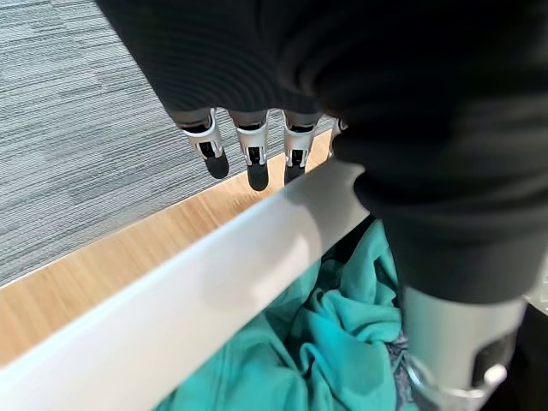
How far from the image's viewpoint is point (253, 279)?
0.09 m

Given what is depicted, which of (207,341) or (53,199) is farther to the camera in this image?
(53,199)

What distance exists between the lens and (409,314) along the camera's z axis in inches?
3.00

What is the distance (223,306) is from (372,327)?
7.8 centimetres

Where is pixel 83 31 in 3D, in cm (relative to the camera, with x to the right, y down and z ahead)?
(-58.5, -56.7, 79.4)

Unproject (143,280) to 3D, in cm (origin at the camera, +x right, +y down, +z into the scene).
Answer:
(-4.0, 1.8, 8.0)

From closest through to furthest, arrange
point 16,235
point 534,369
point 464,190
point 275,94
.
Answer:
point 464,190 < point 275,94 < point 534,369 < point 16,235

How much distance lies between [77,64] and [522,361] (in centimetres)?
108.7

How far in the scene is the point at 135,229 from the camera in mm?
181

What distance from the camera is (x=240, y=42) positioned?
0.06m

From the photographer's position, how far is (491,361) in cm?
6.9

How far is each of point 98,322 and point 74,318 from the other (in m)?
0.11

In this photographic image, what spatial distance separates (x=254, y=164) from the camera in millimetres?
173

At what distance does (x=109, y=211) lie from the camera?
694 mm

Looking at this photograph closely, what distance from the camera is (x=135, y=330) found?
0.245ft

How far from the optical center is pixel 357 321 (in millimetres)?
128

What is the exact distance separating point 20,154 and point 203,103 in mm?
857

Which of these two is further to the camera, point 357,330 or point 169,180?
point 169,180

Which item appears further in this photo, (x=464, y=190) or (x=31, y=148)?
(x=31, y=148)

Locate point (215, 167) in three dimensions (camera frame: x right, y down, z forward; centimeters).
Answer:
(-4.0, -3.3, 16.5)

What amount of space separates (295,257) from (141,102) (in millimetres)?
889

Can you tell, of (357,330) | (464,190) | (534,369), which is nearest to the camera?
(464,190)
